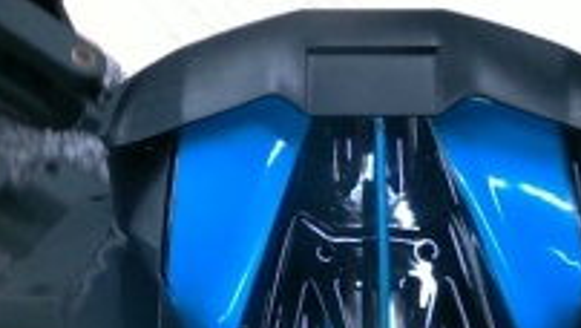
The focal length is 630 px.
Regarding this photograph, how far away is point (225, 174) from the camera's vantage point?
0.076m

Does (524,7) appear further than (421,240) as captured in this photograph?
Yes

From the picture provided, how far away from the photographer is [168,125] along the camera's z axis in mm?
76

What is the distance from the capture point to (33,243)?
0.111m

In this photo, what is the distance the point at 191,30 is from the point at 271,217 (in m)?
0.289

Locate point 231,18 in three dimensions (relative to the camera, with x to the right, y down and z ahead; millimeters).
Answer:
(-33, -81, 351)

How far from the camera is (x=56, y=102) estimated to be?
13.0cm

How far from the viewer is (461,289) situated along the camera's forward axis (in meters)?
0.073

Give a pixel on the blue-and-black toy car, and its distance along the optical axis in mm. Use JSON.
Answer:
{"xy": [381, 297], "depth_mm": 73}

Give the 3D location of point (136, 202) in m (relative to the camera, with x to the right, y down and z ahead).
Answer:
(-0.019, 0.005, 0.078)

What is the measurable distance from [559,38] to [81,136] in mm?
273

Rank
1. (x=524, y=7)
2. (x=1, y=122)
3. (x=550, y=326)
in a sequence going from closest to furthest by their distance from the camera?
1. (x=550, y=326)
2. (x=1, y=122)
3. (x=524, y=7)

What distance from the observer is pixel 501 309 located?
72 millimetres

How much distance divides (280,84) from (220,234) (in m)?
0.019

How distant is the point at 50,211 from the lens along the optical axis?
108 millimetres

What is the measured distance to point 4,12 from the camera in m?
0.122

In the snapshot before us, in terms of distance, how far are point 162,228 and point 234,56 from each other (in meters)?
0.023

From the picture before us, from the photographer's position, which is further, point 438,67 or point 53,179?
point 53,179
